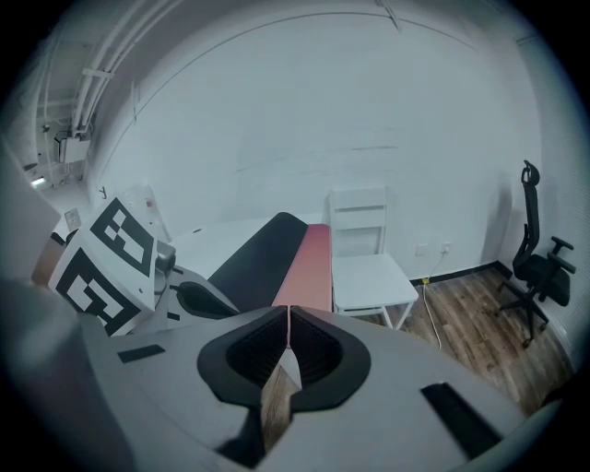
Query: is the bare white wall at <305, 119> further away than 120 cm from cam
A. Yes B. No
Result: B
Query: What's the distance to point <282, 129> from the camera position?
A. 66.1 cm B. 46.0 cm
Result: A
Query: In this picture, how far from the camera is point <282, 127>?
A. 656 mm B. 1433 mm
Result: A
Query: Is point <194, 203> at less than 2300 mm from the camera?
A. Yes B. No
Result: A
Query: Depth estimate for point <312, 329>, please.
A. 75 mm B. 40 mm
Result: A
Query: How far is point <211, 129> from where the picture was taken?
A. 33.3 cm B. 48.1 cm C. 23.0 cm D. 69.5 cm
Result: D
